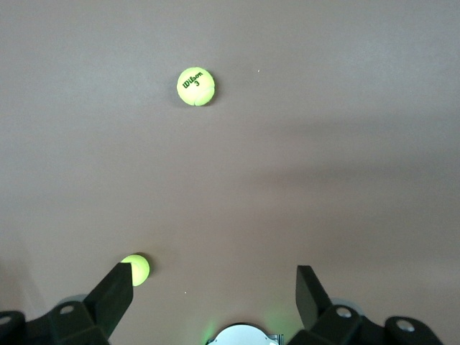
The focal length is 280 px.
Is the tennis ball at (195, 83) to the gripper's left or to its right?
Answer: left
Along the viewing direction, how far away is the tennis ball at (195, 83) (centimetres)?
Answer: 48.7
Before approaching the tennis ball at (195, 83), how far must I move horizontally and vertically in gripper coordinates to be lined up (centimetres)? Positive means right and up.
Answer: (-5.4, 19.5)
